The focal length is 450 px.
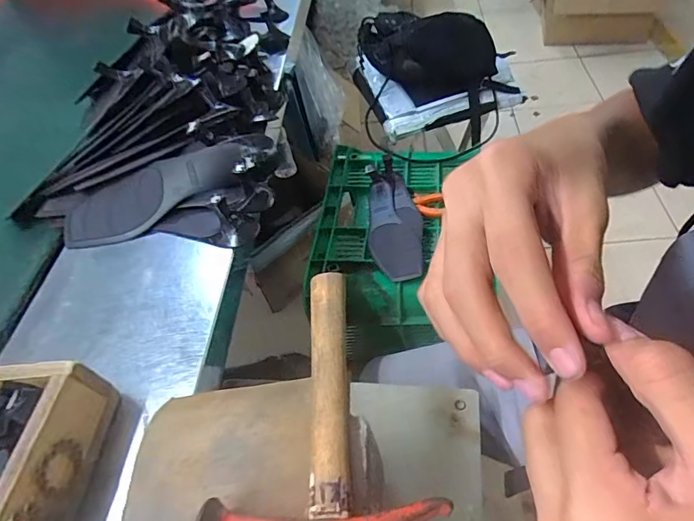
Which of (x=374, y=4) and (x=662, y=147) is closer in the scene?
(x=662, y=147)

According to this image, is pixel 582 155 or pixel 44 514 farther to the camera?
pixel 44 514

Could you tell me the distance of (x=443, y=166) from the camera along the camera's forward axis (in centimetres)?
87.9

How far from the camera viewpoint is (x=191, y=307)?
1.528 ft

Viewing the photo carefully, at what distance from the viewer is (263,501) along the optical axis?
0.307 meters

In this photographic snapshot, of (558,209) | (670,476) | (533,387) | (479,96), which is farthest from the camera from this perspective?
(479,96)

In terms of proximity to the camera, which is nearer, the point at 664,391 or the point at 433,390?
the point at 664,391

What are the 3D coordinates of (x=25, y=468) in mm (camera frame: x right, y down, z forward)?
(-204, 134, 324)

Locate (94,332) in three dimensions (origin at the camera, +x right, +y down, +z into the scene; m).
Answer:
(-0.235, 0.068, 0.468)

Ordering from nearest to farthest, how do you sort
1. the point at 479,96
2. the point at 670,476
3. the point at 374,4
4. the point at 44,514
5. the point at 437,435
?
the point at 670,476 < the point at 44,514 < the point at 437,435 < the point at 479,96 < the point at 374,4

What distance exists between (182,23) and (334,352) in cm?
59.6

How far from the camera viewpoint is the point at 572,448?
141 mm

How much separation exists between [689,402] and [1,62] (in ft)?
4.182

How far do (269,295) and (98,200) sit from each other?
874 mm

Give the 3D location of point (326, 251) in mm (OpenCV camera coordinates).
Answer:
(-31, -16, 766)

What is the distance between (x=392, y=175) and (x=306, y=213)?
48.3 centimetres

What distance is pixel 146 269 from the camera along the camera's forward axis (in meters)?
0.508

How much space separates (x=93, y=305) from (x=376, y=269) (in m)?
0.395

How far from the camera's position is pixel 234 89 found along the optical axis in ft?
2.010

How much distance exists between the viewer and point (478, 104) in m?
0.930

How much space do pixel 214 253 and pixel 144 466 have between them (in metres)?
0.229

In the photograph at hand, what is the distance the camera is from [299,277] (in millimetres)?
1418

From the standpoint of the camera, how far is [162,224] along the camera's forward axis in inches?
21.50
